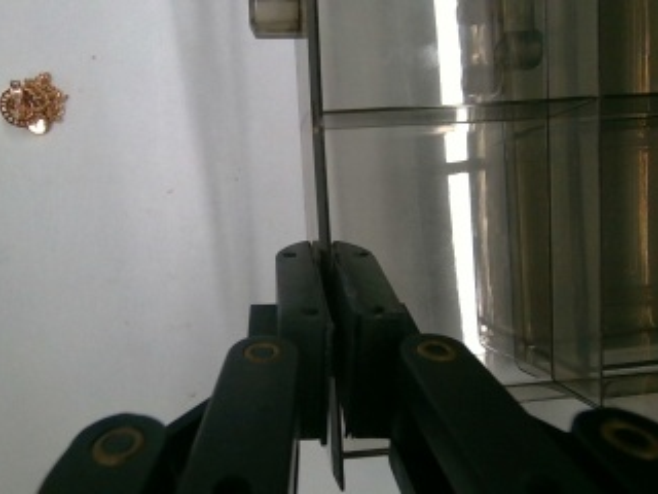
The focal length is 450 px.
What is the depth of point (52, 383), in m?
0.16
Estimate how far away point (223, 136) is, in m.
0.15
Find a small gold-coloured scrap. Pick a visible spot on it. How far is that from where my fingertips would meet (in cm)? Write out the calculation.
Where the fingertips would meet: pixel (318, 272), depth: about 11.2 cm
Small gold-coloured scrap: pixel (31, 99), depth: about 14.6 cm
Ahead = object depth - fingertip depth = 14.6 - 11.2 = 3.4 cm
Right of the fingertips: about -9.1 cm
Down from the fingertips: about -5.5 cm
Straight-line distance = sqrt(ahead^2 + right^2 + down^2) = sqrt(3.4^2 + (-9.1)^2 + (-5.5)^2) = 11.2 cm
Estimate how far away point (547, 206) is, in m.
0.16
